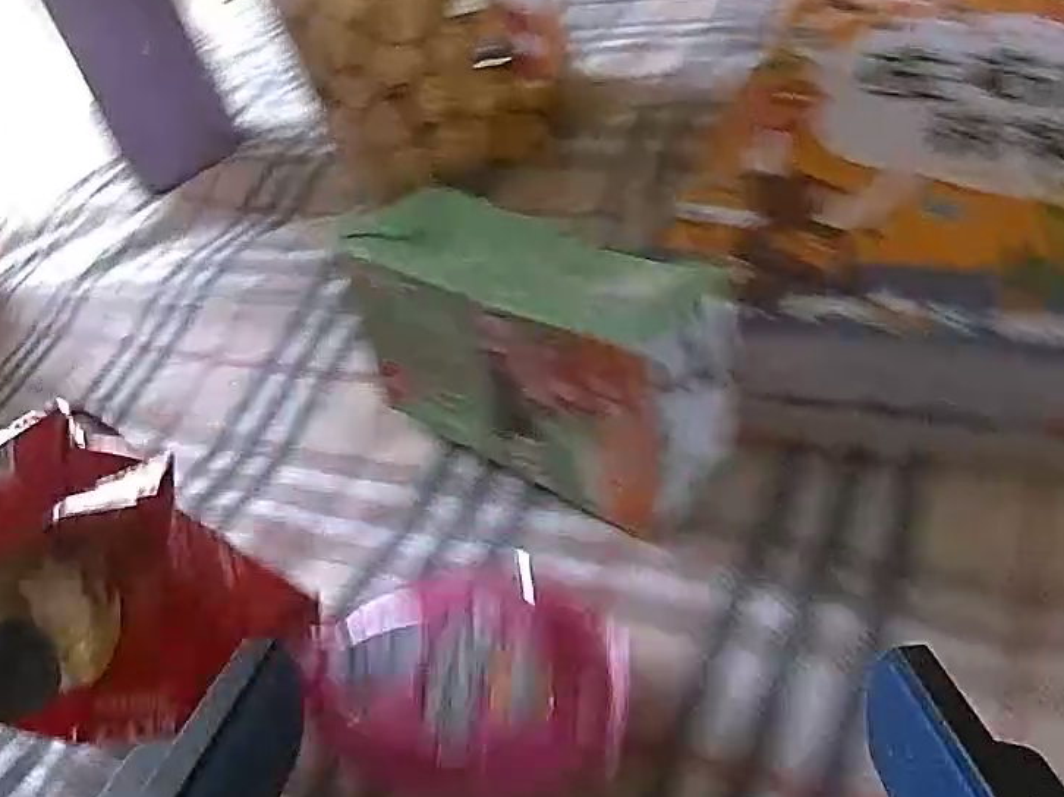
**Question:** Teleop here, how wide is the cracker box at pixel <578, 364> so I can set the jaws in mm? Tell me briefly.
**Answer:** About 49 mm.

